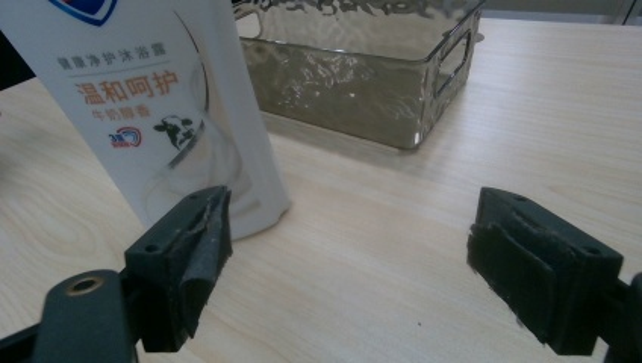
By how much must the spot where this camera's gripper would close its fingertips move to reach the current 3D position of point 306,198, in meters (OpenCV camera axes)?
(-0.019, 0.006, 0.128)

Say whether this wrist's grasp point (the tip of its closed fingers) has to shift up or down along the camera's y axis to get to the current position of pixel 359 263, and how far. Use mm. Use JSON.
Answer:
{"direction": "down", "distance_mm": 42}

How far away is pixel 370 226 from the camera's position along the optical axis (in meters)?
0.215

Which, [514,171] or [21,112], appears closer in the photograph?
[514,171]

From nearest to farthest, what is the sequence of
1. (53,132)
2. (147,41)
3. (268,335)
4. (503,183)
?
(147,41) → (268,335) → (503,183) → (53,132)

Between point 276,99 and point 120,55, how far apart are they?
0.614 feet

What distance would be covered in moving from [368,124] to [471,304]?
0.154 m

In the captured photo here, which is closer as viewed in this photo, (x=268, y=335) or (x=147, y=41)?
(x=147, y=41)

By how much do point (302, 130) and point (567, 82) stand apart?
261mm

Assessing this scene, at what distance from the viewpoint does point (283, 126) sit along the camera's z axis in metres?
0.317

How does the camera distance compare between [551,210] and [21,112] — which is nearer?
[551,210]

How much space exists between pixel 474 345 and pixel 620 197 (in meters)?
0.145

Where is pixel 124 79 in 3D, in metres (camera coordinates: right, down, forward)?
(-0.082, -0.043, 0.136)

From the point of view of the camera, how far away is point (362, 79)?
242 millimetres

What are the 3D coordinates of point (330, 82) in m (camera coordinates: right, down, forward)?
(0.008, -0.079, 0.262)

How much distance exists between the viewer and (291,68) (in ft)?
0.903

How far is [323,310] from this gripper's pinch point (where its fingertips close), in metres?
0.089

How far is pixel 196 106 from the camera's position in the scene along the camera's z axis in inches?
5.98

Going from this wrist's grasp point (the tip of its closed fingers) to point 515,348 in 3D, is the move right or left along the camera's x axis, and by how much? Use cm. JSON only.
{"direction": "right", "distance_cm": 8.1}

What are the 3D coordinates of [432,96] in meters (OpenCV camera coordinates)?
(0.084, -0.064, 0.246)

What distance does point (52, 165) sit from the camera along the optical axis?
0.321 metres

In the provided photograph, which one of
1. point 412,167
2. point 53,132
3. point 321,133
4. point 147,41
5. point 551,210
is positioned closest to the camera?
point 147,41

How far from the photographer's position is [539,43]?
1.278ft

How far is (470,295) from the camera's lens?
0.563 ft

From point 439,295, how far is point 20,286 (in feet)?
0.864

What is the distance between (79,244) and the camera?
23.6cm

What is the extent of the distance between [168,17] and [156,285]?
4.30 inches
